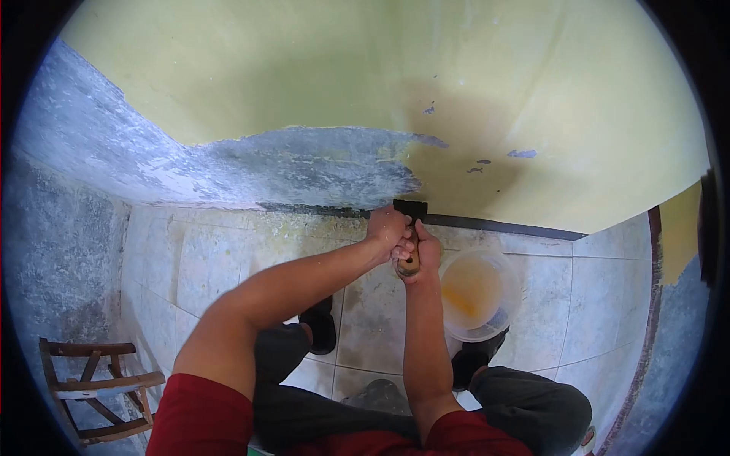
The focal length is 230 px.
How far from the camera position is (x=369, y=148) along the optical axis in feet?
1.06

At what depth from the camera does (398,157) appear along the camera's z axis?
338 millimetres

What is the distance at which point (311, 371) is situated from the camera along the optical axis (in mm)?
621

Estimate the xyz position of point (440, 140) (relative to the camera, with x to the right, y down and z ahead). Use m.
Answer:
(0.104, -0.113, 0.273)

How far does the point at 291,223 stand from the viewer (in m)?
0.74

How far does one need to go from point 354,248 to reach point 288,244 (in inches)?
17.25

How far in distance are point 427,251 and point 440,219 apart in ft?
0.91

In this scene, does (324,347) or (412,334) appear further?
(324,347)

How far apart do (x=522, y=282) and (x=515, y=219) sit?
233 millimetres

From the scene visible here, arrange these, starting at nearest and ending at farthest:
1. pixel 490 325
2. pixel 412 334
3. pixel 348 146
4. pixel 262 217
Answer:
pixel 348 146 < pixel 412 334 < pixel 490 325 < pixel 262 217

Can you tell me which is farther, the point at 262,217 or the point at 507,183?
the point at 262,217

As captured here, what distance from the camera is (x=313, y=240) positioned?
721 millimetres

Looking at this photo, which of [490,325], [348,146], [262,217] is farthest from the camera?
[262,217]

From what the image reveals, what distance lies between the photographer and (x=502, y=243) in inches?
23.68

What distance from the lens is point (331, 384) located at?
608mm

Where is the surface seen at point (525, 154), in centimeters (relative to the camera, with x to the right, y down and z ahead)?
(22.5, -10.1, 24.8)

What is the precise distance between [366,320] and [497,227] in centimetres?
46.7

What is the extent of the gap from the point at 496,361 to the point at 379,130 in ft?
2.33

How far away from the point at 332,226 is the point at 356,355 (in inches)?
15.79

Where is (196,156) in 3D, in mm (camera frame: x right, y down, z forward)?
(-329, -146, 367)

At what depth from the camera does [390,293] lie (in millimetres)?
646

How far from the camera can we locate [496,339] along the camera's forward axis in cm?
51.0
